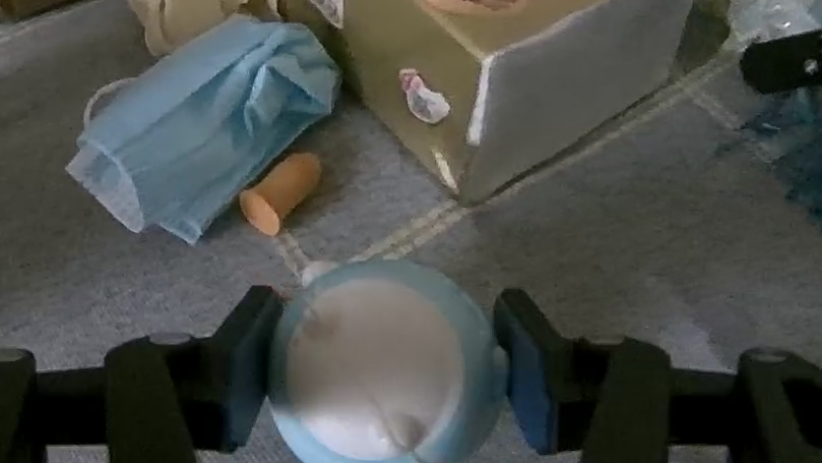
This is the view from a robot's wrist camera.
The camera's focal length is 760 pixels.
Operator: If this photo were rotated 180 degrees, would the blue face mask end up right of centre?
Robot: yes
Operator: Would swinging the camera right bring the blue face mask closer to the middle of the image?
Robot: no
